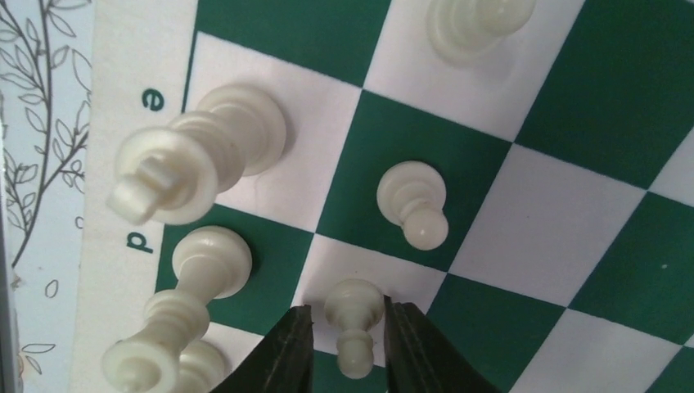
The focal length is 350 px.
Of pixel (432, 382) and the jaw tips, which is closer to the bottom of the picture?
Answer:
Pixel (432, 382) is nearer the bottom of the picture than the jaw tips.
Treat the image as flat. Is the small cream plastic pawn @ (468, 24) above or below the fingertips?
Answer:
In the image, the small cream plastic pawn @ (468, 24) is above the fingertips.
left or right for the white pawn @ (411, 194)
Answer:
Right, no doubt.
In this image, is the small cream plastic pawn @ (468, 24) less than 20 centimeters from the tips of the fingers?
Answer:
yes
